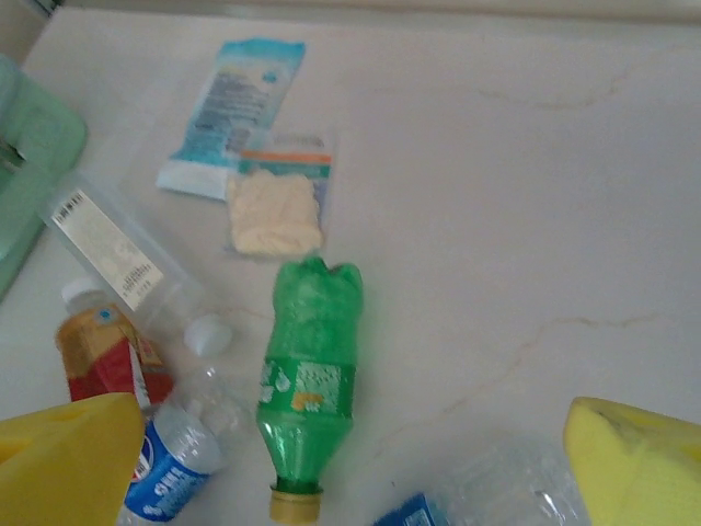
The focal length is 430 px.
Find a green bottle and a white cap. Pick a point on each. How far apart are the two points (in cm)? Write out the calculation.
Green bottle: pixel (305, 406), depth ~ 24.5 cm
White cap: pixel (208, 334), depth ~ 29.4 cm
Gap in the image plane ~ 7.8 cm
Depth gap = 29.4 - 24.5 = 4.9 cm
Distance = sqrt(gap in the image plane**2 + depth gap**2) = sqrt(7.8**2 + 4.9**2) = 9.2 cm
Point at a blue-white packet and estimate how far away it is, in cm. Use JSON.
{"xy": [254, 71], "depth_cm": 40.8}
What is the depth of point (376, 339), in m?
0.31
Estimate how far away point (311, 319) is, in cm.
26.4
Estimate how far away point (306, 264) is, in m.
0.28
